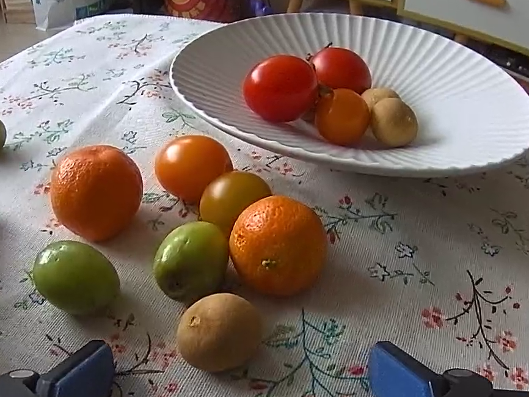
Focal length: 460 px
Input: Before I pick it up, is the small orange fruit at pixel (x=279, y=241) wider than 0.086 m?
Output: nope
Input: Can you tell how far the red tomato at pixel (x=282, y=84) is from the camera? Round it.
Output: around 0.22 m
